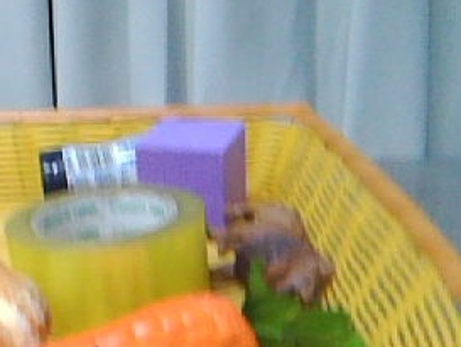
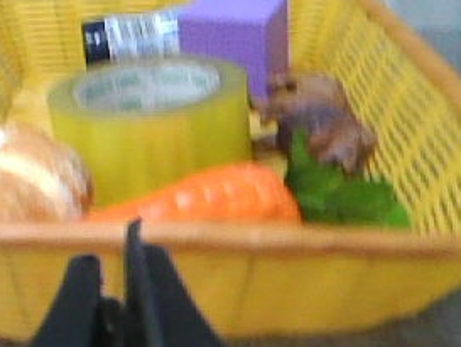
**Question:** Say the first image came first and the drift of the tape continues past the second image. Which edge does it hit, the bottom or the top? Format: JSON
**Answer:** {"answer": "the top"}

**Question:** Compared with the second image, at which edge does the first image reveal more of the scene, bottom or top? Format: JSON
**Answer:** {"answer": "top"}

